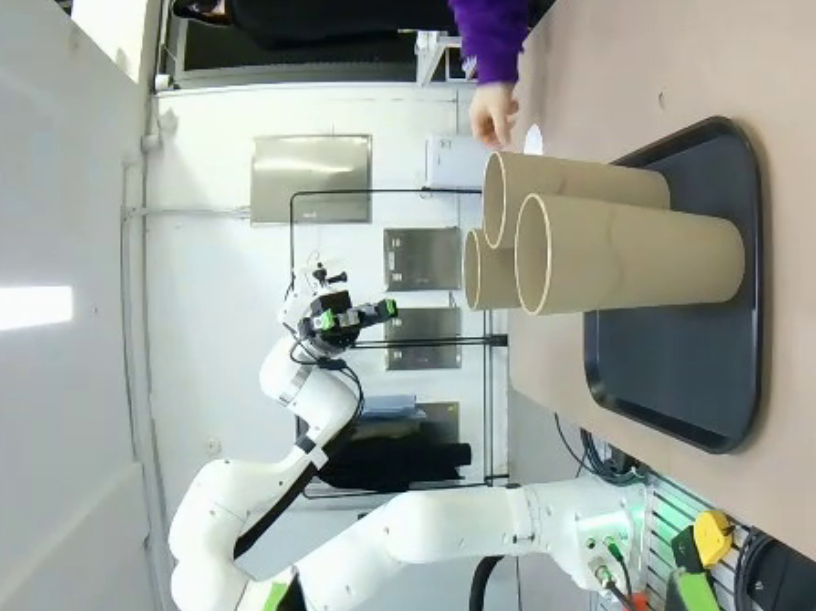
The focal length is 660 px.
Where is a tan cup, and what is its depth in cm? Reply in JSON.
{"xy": [588, 254], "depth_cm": 42.4}
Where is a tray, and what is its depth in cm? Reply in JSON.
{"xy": [674, 367], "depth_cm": 57.7}
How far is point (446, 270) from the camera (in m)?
4.23
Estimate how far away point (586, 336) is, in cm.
75.9
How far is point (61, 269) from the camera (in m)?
2.77
